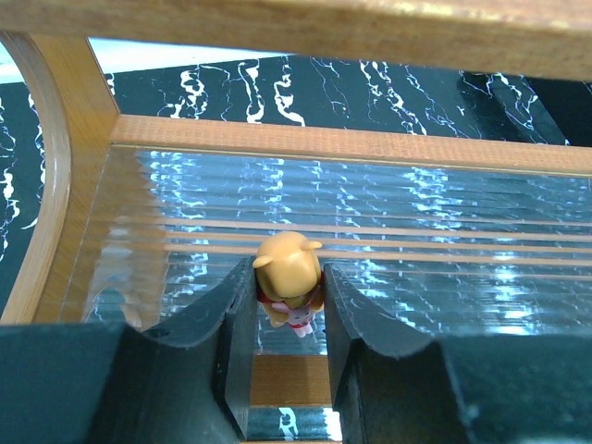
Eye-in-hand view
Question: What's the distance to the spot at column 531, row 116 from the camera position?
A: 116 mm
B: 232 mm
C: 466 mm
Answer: C

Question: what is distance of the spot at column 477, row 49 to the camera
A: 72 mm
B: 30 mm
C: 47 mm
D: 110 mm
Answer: C

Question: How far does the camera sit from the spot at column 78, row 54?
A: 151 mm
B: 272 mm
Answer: A

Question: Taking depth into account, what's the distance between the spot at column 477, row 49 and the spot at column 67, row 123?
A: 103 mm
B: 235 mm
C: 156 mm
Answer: C

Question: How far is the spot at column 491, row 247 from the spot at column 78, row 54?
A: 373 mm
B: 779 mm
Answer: A

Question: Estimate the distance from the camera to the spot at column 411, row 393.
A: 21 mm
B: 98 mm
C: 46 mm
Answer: C

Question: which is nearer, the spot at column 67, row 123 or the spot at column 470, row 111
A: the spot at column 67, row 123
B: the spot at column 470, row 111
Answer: A

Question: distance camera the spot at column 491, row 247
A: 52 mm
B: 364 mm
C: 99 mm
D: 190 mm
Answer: B

